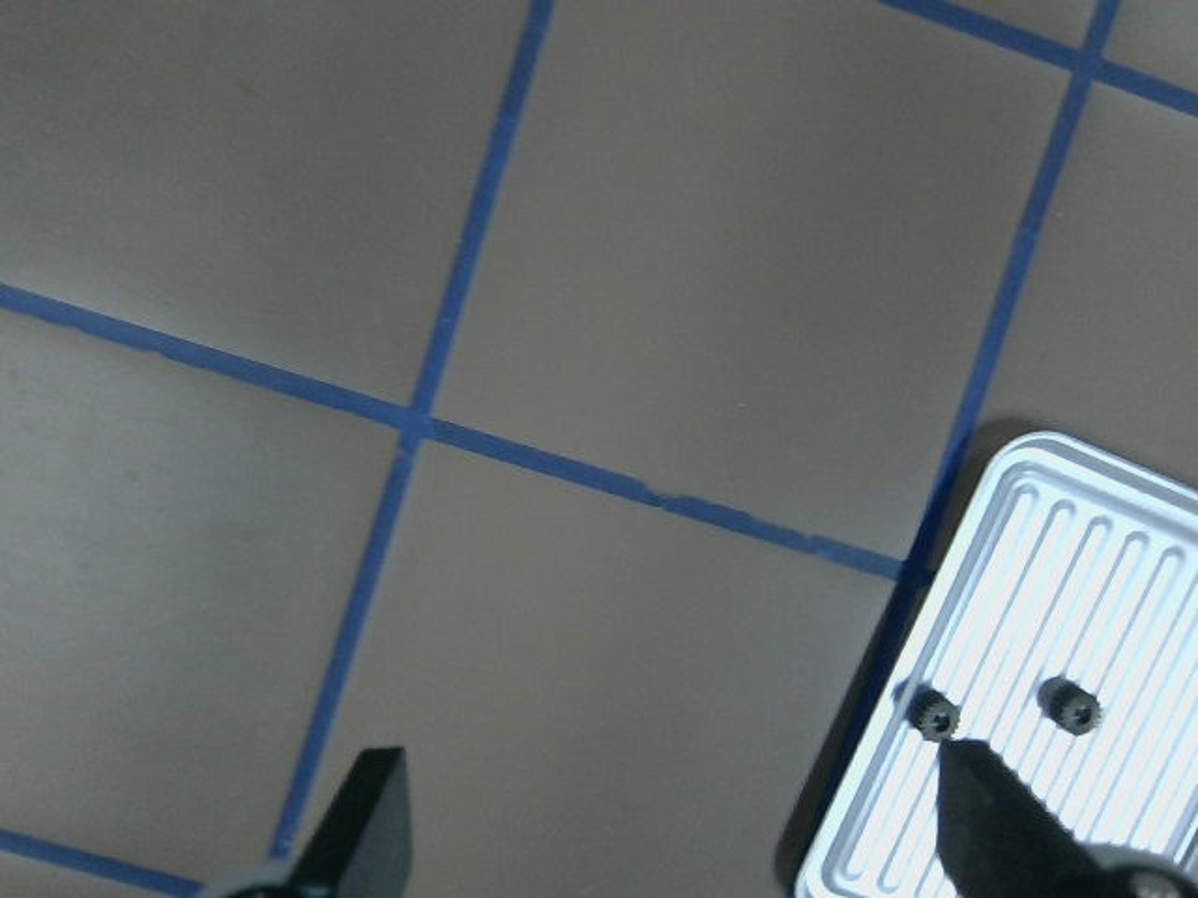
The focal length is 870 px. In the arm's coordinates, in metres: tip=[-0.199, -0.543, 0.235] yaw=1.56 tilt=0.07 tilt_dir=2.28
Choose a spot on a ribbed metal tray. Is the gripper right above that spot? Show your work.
Ribbed metal tray: pixel (1067, 579)
Where the gripper would land: (606, 551)
Gap right in the picture: about 0.217 m
Gap up in the picture: about -0.018 m
Picture right, in the arm's axes = (cos(yaw), sin(yaw)) = (cos(1.56), sin(1.56)) = (0.011, 1.000)
Picture up, in the arm's axes = (-sin(yaw), cos(yaw)) = (-1.000, 0.011)
Move = gap right * picture right + gap up * picture up = 0.217 * (0.011, 1.000) + (-0.018) * (-1.000, 0.011) = (0.020, 0.217) m
Target = tip + move = (-0.199, -0.543) + (0.020, 0.217) = (-0.179, -0.326) m
Distance to move = sqrt(0.020^2 + 0.217^2) = 0.218 m
Lined up (within 0.02 m)? 0.218 >= 0.02, so no
